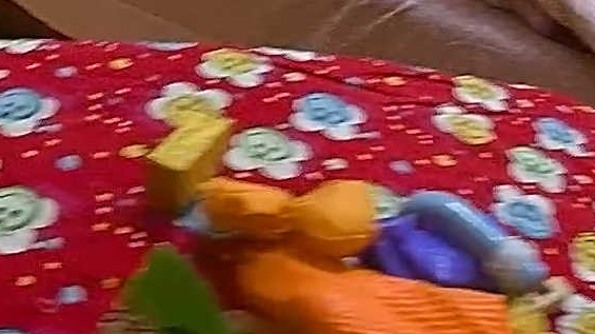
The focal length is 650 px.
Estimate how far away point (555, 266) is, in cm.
28.0
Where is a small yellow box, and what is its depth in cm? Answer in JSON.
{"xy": [193, 150], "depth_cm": 26.1}
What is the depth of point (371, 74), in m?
0.375
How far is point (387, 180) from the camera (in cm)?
30.8
